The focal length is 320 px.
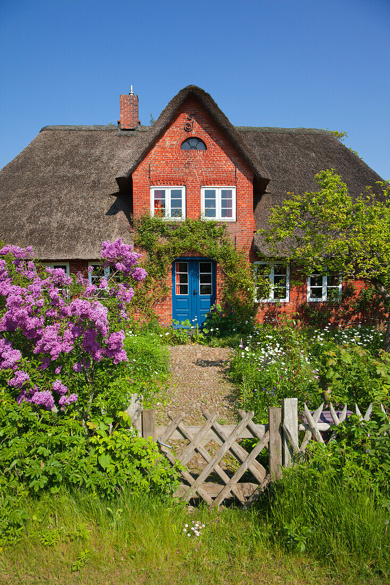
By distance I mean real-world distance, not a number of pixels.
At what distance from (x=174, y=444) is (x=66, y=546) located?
1.82m

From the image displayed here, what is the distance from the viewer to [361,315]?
36.4ft

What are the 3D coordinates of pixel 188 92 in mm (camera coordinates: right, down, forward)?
(-219, -6338, 10141)

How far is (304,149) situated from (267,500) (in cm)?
1381

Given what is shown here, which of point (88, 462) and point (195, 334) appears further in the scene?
point (195, 334)

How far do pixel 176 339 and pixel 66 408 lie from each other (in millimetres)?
6941

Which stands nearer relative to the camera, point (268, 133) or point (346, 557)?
point (346, 557)

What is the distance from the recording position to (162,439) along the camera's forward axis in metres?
2.93

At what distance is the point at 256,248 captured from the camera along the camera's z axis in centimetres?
1041

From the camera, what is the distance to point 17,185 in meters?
12.2

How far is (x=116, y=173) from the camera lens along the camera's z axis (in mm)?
12250

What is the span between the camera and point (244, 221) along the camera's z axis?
1069cm

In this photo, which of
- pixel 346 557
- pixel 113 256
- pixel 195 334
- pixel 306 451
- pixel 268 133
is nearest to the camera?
pixel 346 557

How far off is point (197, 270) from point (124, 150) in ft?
21.1

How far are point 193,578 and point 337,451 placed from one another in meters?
1.51

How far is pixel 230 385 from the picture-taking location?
642 cm

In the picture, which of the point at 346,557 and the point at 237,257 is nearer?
the point at 346,557

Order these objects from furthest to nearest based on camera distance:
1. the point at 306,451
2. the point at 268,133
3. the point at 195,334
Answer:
the point at 268,133
the point at 195,334
the point at 306,451

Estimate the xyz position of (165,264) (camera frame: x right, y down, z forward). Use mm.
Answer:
(-967, -907, 10406)

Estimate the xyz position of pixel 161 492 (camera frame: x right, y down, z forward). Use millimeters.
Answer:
(-296, 1762, 2826)

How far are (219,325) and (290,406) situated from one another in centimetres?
727

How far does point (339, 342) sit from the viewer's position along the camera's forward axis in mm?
8812

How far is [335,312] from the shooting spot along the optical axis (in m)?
11.0
